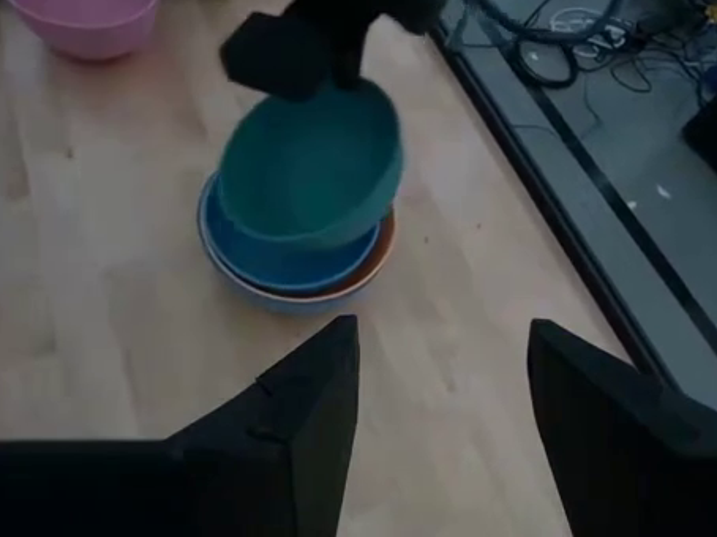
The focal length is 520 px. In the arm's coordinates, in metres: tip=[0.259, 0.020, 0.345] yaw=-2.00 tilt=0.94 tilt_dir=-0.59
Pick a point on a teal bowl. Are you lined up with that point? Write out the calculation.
Teal bowl: at (310, 165)
Going straight down, the gripper lands at: (304, 516)
Offset right in the image: about -0.026 m
Offset up in the image: about 0.253 m
Image right, in the arm's axes = (cos(yaw), sin(yaw)) = (cos(-2.00), sin(-2.00)) = (-0.416, -0.909)
Image up, in the arm's axes = (-sin(yaw), cos(yaw)) = (0.909, -0.416)
Move = offset right * image right + offset up * image up = -0.026 * (-0.416, -0.909) + 0.253 * (0.909, -0.416) = (0.241, -0.082) m
Target = tip + move = (0.259, 0.020) + (0.241, -0.082) = (0.500, -0.062) m
Distance to move = sqrt(0.241^2 + (-0.082)^2) = 0.255 m
Lined up (within 0.02 m)? 0.255 >= 0.02, so no
